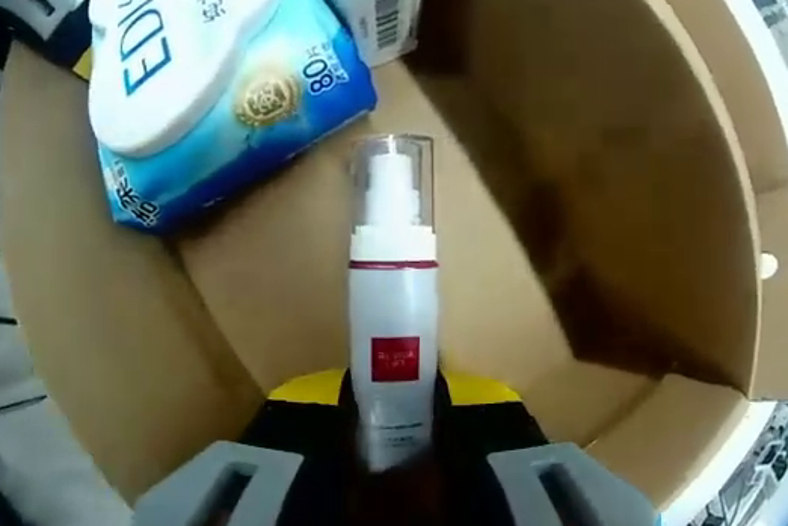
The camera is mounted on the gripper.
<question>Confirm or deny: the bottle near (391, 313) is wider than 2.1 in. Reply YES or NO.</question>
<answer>NO</answer>
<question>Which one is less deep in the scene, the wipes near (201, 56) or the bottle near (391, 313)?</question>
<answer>In this photo, of the wipes near (201, 56) and the bottle near (391, 313), the one closer to the camera is the wipes.</answer>
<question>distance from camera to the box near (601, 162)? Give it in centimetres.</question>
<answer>The z-distance from the camera to the box near (601, 162) is 7.4 cm.</answer>
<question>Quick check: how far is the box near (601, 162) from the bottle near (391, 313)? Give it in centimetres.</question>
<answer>The distance separating the box near (601, 162) and the bottle near (391, 313) is roughly 7.6 cm.</answer>
